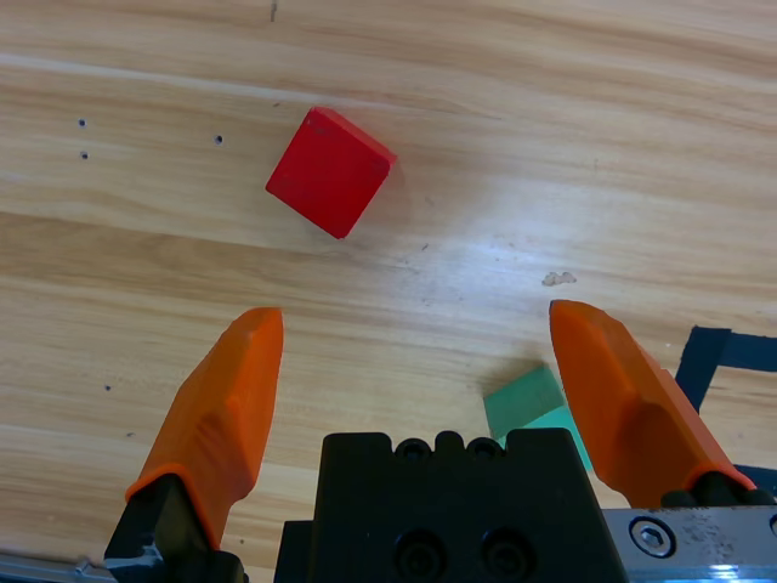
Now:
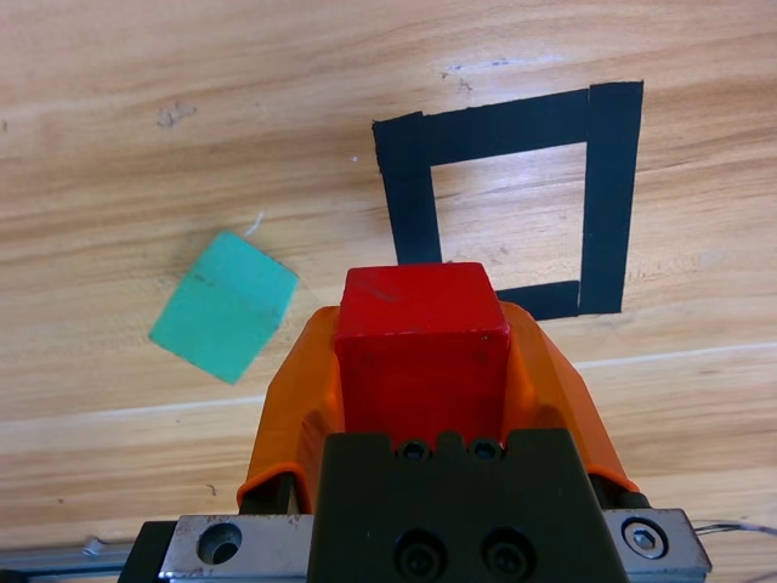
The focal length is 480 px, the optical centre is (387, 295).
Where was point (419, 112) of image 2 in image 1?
[729, 329]
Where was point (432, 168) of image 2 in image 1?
[718, 366]
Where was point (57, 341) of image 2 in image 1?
[344, 408]
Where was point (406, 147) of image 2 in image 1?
[708, 348]
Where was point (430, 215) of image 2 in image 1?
[699, 397]
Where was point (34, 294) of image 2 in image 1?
[353, 367]
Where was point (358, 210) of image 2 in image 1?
hidden
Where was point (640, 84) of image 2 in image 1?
out of view
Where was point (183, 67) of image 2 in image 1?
[584, 252]
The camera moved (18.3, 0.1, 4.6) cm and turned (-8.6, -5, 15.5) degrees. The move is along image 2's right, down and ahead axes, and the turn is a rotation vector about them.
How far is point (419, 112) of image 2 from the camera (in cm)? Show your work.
Same point in image 1: (729, 329)
Lens distortion: small
Without the rotation = (729, 329) rotated by (8.6, 5, -15.5) degrees = (789, 151)
Disparity in x = 789 − 419 = 370 px
Pixels from centre = 789 − 387 = 402 px
Depth = (focal length × move right − pixels from centre × move ahead) ÷ disparity = (480 × 18.3 − 402 × 4.6) ÷ 370 = (8784 − 1849.2) ÷ 370 = 6934.8 ÷ 370 = 18.7 cm
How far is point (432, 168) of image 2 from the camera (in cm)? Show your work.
Same point in image 1: (718, 366)
Lens distortion: small
Without the rotation = (718, 366) rotated by (8.6, 5, -15.5) degrees = (782, 193)
Disparity in x = 782 − 432 = 350 px
Pixels from centre = 782 − 387 = 395 px
Depth = (focal length × move right − pixels from centre × move ahead) ÷ disparity = (480 × 18.3 − 395 × 4.6) ÷ 350 = (8784 − 1817) ÷ 350 = 6967 ÷ 350 = 19.9 cm
